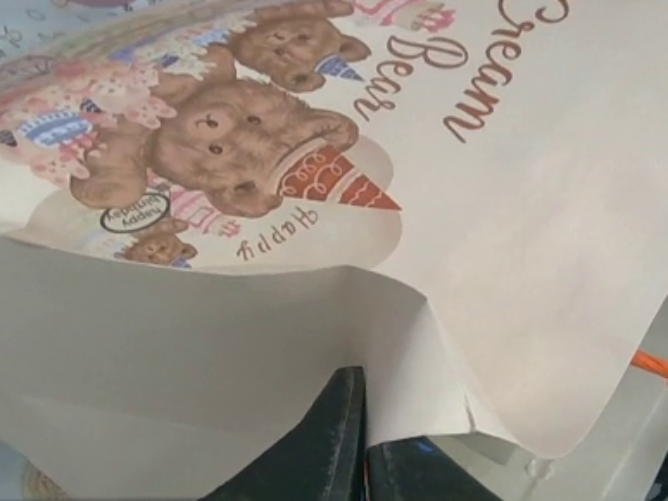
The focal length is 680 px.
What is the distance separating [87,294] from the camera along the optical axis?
169mm

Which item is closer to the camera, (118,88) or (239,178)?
(239,178)

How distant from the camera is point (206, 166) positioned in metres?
0.20

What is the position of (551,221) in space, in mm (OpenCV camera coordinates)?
(60, -8, 185)

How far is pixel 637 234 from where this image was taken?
17.7 cm

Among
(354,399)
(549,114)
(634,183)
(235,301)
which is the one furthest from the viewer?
(549,114)

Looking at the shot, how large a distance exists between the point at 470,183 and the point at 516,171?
15mm

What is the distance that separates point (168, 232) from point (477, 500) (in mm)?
125

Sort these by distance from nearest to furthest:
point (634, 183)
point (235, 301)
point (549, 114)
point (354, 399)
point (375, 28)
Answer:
point (354, 399) < point (235, 301) < point (634, 183) < point (549, 114) < point (375, 28)

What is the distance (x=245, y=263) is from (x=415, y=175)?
2.32 inches

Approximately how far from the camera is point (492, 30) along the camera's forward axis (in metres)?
0.24

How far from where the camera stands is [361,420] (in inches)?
4.40

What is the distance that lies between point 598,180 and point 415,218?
5.5cm

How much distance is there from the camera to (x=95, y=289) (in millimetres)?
168

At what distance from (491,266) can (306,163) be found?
6.4cm

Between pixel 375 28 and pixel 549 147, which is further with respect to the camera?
pixel 375 28

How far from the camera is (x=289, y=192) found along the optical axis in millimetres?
195

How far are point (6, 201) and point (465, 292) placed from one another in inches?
4.82

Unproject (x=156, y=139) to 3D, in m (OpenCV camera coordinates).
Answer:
(-0.052, -0.032, 0.205)

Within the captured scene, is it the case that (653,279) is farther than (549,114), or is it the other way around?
(549,114)

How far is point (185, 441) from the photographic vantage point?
17.8cm

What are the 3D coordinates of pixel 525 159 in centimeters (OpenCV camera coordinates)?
(5.7, -2.7, 20.3)

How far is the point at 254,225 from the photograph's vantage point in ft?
0.61
